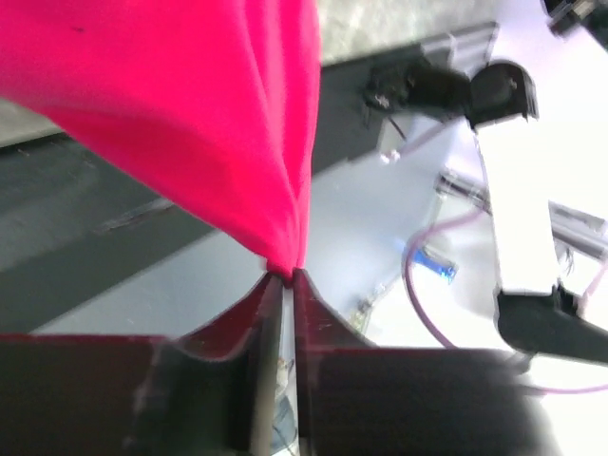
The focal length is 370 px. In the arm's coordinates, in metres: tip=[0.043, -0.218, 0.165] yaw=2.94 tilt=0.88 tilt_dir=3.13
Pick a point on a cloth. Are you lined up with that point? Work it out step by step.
Cloth: pixel (200, 114)
Spot straight below the gripper: (101, 148)
Offset right in the picture ≈ 0.017 m
Offset up in the picture ≈ 0.041 m
Picture right, in the arm's axes = (cos(yaw), sin(yaw)) = (cos(2.94), sin(2.94)) = (-0.980, 0.200)
Picture up, in the arm's axes = (-sin(yaw), cos(yaw)) = (-0.200, -0.980)
Move = offset right * picture right + offset up * picture up = 0.017 * (-0.980, 0.200) + 0.041 * (-0.200, -0.980) = (-0.025, -0.037) m
New position = tip + move = (0.043, -0.218) + (-0.025, -0.037) = (0.018, -0.255) m
Distance to move = sqrt((-0.025)^2 + (-0.037)^2) = 0.045 m
Lined up (within 0.02 m)? 0.045 >= 0.02, so no
